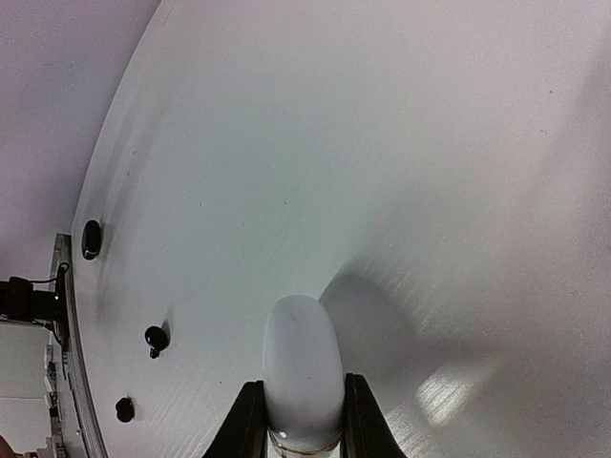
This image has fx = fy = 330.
distance from fingertips to the white case near x=303, y=344 - 22 mm
